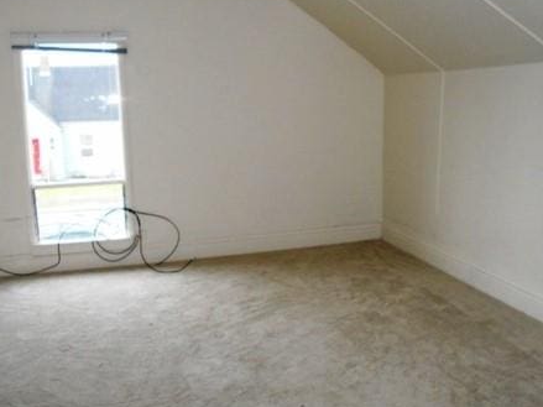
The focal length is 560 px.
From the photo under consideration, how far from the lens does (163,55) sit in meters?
4.66

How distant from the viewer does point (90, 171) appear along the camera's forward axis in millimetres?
4742

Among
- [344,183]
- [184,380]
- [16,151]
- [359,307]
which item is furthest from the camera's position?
[344,183]

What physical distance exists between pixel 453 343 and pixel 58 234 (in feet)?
10.8

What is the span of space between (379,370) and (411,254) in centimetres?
218

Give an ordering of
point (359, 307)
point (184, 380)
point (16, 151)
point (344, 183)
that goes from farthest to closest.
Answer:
point (344, 183) → point (16, 151) → point (359, 307) → point (184, 380)

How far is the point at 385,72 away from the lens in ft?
16.9

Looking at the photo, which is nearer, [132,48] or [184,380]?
[184,380]

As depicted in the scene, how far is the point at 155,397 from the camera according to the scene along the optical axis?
2.71 metres

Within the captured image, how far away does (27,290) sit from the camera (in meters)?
4.27

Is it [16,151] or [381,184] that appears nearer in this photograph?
[16,151]

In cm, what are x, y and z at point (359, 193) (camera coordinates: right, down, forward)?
(85, -10, 540)

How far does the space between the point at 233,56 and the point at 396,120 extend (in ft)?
5.19

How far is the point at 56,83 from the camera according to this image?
4.55 metres

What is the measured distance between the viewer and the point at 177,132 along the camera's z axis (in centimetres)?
479

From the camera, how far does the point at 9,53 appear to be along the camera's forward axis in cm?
436

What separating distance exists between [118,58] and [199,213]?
1.47 metres

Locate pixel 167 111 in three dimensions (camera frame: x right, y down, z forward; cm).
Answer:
(-88, -78, 473)

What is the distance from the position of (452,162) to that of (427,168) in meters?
0.36

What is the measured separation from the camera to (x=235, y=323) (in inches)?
140

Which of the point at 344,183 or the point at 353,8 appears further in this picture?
the point at 344,183

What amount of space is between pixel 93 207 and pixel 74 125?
71cm

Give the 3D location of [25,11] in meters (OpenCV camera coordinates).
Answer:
(-1.92, -1.49, 4.35)
